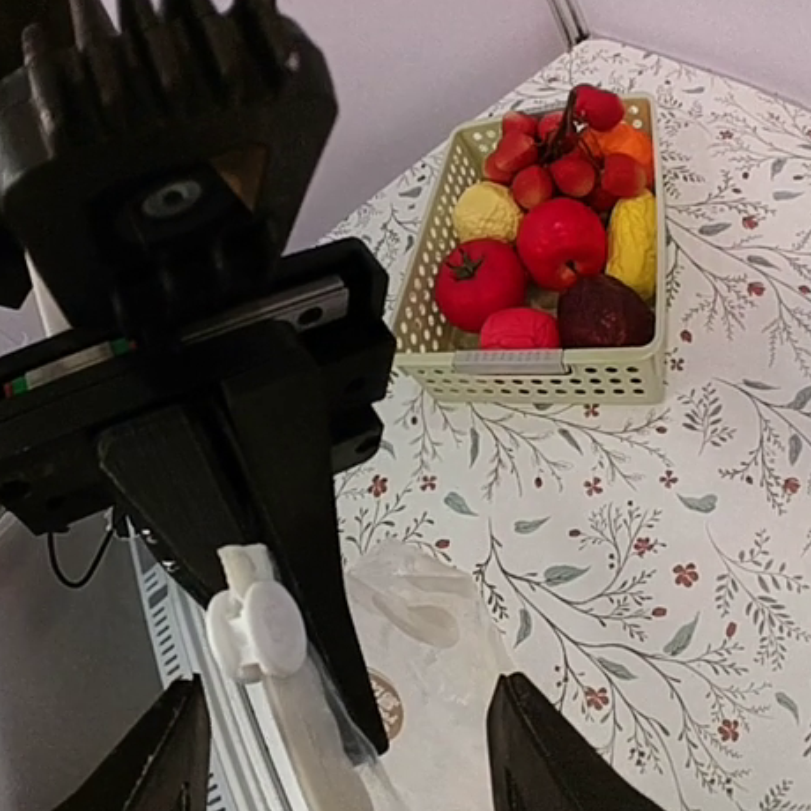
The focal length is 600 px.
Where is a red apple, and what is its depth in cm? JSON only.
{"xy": [561, 237], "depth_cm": 44.0}
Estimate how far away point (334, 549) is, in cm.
11.0
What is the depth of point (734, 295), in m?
0.40
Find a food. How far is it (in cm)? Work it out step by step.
Location: (483, 277)
Edge pixels: (440, 307), (517, 257)
Size in the image = √((517 - 440)² + (307 - 257)²) = 92 px
Real size ≈ 7.6 cm
Depth = focal length · real size / size in the image = 600 · 7.6 / 92 = 49.6 cm
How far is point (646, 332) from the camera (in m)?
0.37
